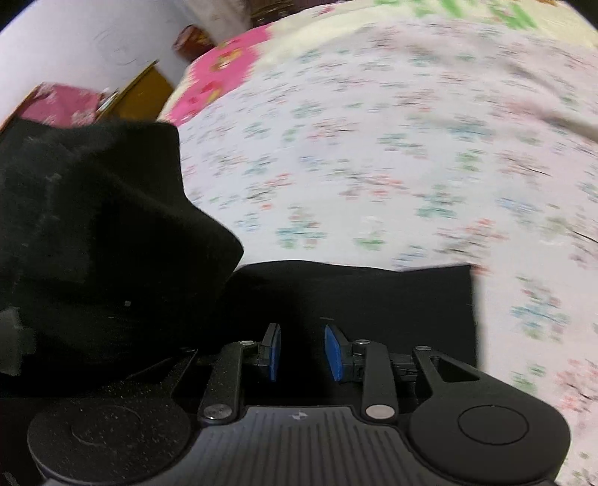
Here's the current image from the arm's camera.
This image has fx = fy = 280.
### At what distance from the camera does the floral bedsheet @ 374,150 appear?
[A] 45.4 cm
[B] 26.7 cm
[B]

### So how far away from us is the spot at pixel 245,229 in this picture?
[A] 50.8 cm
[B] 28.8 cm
[B]

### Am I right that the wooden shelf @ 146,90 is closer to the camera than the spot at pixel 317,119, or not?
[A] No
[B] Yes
[A]

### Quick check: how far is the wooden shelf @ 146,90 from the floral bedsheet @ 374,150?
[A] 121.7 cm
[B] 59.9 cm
[A]

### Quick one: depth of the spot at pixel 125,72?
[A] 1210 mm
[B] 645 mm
[A]

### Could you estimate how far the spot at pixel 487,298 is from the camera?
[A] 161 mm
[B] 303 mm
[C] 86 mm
[A]

